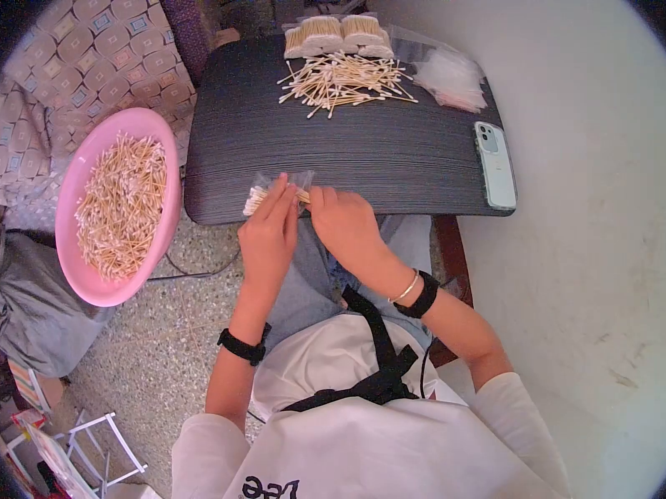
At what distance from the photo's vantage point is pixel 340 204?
11.91 inches

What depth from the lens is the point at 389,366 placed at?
35.1 centimetres

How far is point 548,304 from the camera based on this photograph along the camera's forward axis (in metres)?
0.39

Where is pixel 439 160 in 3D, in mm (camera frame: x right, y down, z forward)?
(172, -148, 374)

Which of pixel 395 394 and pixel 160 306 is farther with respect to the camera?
pixel 160 306

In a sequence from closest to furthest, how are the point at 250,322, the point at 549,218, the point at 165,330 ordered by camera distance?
1. the point at 250,322
2. the point at 549,218
3. the point at 165,330

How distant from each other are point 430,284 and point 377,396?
0.581ft

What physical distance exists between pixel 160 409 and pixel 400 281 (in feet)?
3.73

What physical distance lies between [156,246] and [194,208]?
0.08 metres

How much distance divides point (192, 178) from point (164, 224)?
89mm

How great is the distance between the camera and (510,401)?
7.58 inches

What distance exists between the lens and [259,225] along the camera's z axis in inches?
11.22

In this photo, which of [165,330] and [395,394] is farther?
[165,330]

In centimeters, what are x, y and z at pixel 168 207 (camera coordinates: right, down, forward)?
(-22.9, -6.2, 29.9)

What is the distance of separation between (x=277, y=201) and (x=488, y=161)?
0.36m

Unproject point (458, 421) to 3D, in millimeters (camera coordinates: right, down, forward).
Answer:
(134, 183, 202)

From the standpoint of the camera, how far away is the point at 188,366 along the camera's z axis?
776 millimetres

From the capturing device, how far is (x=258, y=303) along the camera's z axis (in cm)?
30.1

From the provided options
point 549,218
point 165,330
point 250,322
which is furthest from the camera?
point 165,330

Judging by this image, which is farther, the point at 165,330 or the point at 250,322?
the point at 165,330

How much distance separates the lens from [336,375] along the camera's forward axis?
347 mm

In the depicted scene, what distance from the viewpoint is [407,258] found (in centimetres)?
44.8

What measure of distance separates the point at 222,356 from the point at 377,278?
230 millimetres
